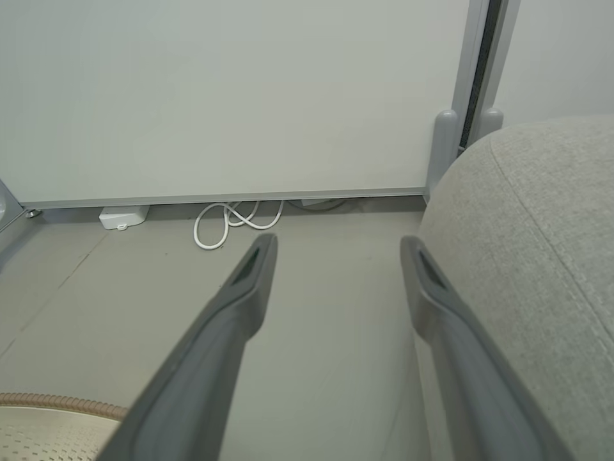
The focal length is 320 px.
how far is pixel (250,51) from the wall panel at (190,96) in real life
13.6 cm
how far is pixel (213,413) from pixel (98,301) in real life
66.6 cm
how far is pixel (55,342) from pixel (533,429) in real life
70.1 cm
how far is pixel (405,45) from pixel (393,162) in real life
20.8 cm
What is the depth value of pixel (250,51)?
50.0 cm
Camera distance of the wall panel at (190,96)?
55.9 cm
